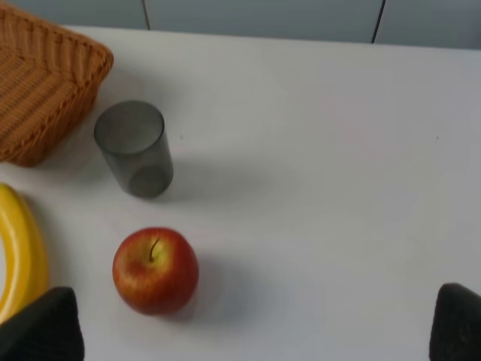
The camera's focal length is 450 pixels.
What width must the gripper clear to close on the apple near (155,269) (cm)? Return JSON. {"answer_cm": 7.8}
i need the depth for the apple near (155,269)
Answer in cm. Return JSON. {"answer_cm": 40.8}
